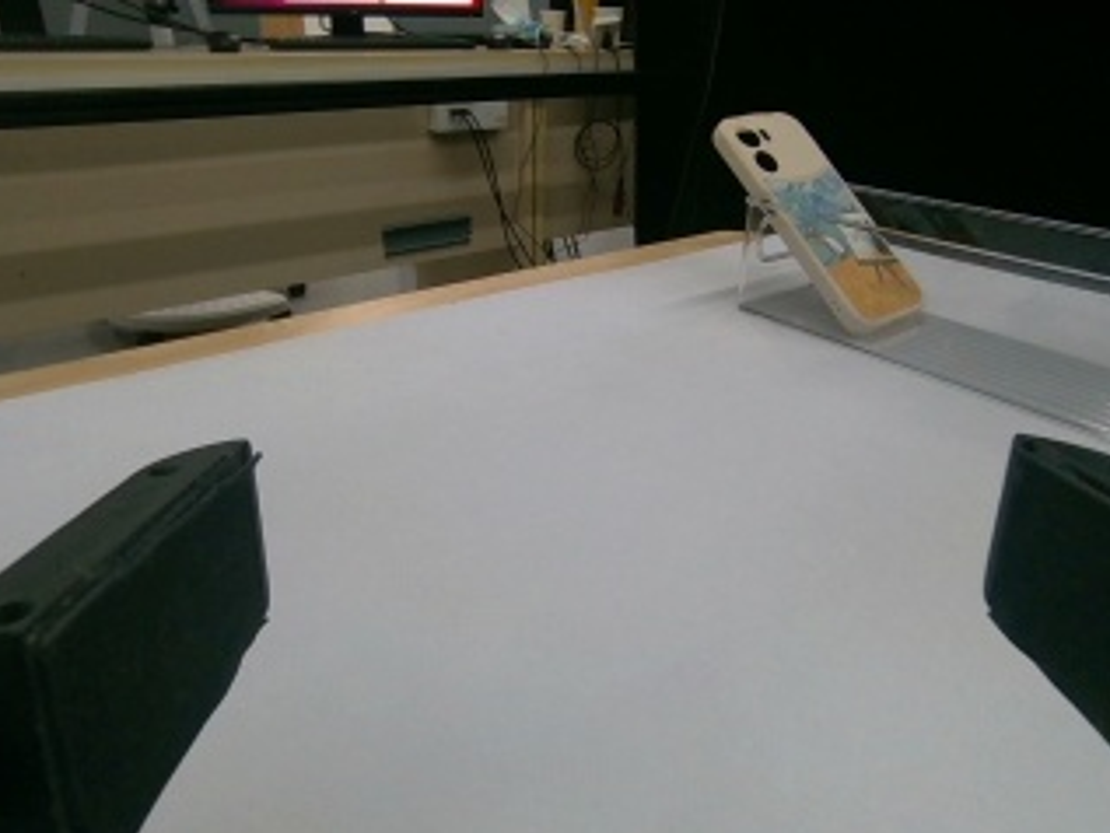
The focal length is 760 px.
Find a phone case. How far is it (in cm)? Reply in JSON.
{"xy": [866, 281], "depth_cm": 46.9}
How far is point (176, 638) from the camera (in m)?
0.071
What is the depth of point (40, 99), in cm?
91.6
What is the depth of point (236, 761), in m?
0.195
